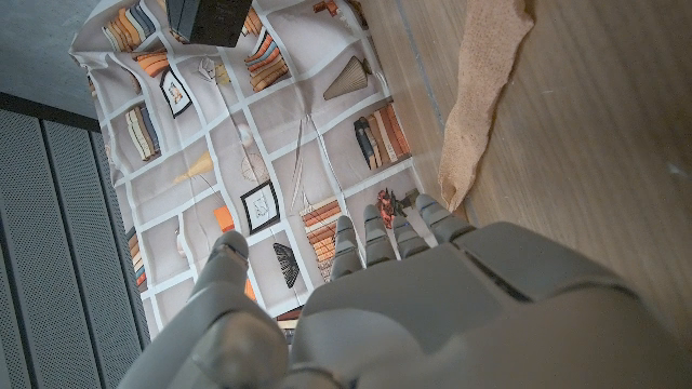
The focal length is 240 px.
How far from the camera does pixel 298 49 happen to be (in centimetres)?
65.3

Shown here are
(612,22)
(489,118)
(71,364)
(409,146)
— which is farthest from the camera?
(71,364)

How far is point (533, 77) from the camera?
145 millimetres

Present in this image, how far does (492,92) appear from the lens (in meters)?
0.180

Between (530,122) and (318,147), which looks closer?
(530,122)

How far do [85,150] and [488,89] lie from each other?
1.956 meters

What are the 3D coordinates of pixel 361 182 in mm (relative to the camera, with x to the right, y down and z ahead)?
(53, -42, 606)

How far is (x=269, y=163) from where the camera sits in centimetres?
65.0

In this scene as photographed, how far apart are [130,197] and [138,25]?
49.9cm

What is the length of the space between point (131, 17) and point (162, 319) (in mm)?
861

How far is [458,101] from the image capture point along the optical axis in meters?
0.226

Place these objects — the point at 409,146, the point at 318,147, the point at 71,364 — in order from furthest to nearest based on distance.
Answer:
the point at 71,364 → the point at 318,147 → the point at 409,146

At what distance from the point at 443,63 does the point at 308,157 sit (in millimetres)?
427

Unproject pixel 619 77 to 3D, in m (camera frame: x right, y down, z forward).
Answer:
(0.117, -0.047, 0.101)

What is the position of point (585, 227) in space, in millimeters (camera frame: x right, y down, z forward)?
(145, 15, 142)

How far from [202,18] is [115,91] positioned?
757 mm

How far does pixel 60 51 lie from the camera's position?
1.015 m

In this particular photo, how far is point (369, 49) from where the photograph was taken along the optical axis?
602mm

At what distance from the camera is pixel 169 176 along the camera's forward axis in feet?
2.332

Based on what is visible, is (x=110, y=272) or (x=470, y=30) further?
(x=110, y=272)

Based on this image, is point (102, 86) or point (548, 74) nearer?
point (548, 74)

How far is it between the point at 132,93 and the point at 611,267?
107.5 centimetres

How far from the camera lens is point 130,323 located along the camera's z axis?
1276 mm
